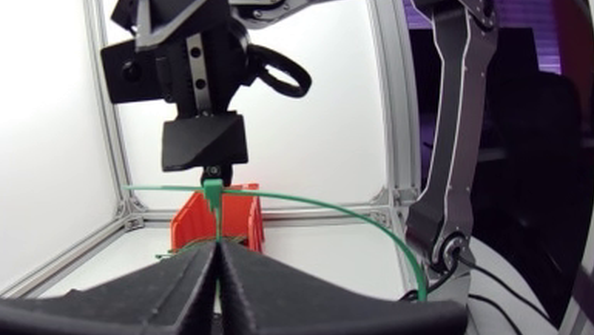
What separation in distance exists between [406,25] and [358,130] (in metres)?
0.260

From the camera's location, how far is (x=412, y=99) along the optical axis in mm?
717

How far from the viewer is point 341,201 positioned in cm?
83.9

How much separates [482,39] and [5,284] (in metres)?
0.888

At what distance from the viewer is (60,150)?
68.3 cm

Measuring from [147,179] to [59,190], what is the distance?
26.0cm

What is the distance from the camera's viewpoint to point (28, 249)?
0.563 meters

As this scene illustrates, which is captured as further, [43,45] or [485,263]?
[43,45]

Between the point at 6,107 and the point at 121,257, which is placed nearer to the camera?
the point at 6,107

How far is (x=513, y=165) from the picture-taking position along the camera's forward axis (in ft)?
3.611

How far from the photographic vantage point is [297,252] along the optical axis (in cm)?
70.0

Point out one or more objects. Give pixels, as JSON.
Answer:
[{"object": "tie", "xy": [324, 203]}]

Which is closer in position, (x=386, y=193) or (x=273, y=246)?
(x=273, y=246)

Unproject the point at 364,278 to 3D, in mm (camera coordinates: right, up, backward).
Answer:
(123, -189, -580)

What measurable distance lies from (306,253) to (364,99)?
35.9cm

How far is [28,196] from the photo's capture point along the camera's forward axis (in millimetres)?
577

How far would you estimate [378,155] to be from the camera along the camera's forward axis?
802 mm

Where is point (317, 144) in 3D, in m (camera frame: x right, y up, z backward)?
(0.047, 0.053, -0.812)
